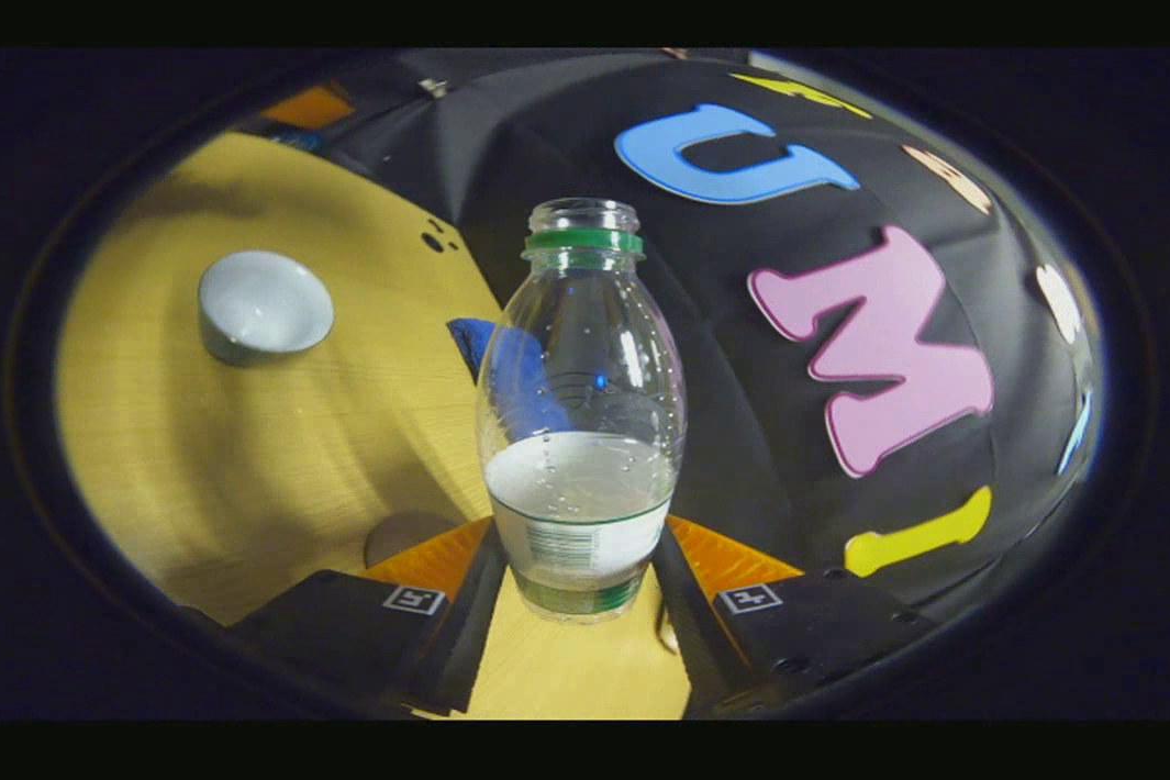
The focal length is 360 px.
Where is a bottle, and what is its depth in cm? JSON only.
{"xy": [579, 369], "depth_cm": 8.8}
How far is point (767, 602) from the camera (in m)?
0.069
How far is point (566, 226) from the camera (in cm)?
8.8
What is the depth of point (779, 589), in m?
0.073
